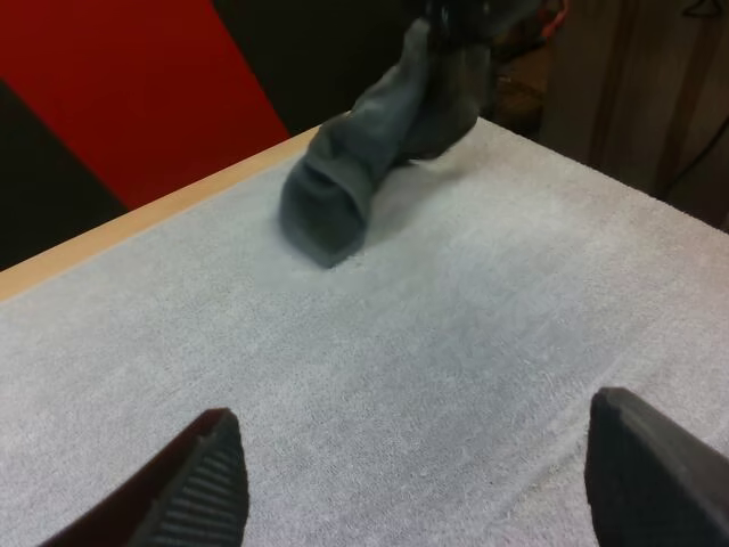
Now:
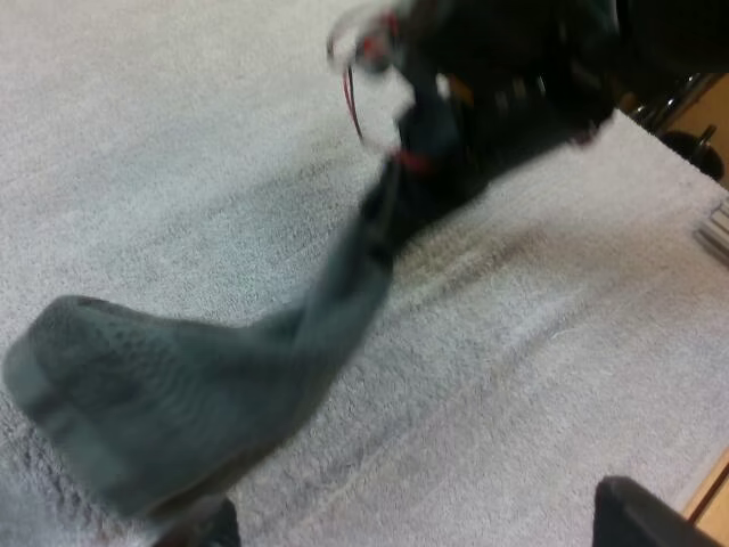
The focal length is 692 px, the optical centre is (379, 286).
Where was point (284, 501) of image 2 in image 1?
out of view
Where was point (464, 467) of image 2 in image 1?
out of view
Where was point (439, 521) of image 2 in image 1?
out of view
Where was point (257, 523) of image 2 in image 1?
out of view
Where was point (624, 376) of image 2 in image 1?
out of view
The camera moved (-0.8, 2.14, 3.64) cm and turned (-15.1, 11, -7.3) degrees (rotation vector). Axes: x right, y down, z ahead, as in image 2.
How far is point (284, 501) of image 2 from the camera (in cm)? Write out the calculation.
In image 1: out of view, so can't triangulate
Estimated depth ≈ 36.5 cm
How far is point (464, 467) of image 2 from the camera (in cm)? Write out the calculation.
In image 1: out of view, so can't triangulate
Estimated depth ≈ 39.7 cm
